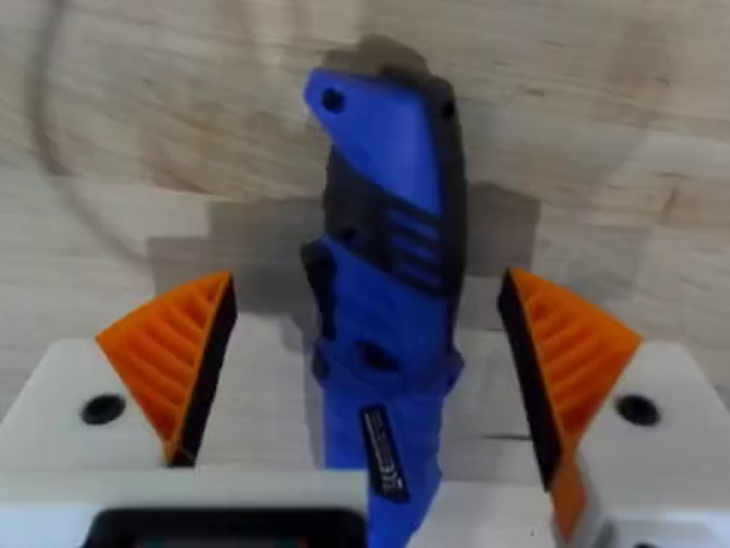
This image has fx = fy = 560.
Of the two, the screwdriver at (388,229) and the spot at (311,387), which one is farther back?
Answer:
The spot at (311,387)
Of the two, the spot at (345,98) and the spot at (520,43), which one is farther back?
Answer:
The spot at (520,43)
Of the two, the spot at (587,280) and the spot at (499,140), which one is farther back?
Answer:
The spot at (587,280)
